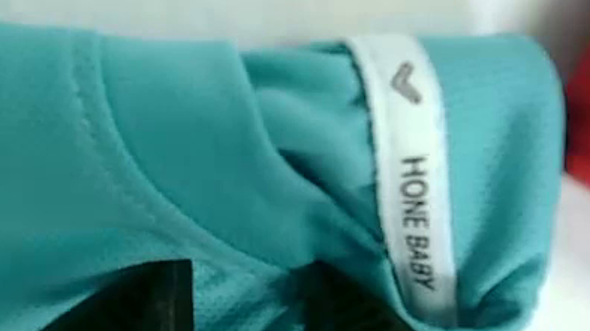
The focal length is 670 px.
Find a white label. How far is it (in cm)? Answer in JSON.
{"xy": [405, 96], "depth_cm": 9.8}
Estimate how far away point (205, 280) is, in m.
0.117
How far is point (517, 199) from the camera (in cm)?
10.3
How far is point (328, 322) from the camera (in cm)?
10.6
